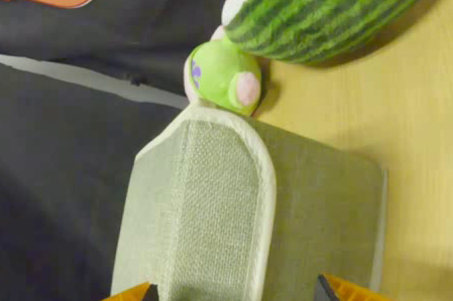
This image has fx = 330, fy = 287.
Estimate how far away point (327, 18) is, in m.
0.29
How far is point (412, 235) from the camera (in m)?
0.22
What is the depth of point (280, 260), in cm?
16.9
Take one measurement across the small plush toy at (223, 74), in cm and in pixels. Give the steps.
Actual size ~ 12.2 cm
Edges: (186, 64), (264, 85)
Size in pixels = sqrt((264 - 186)**2 + (85 - 64)**2) = 81 px
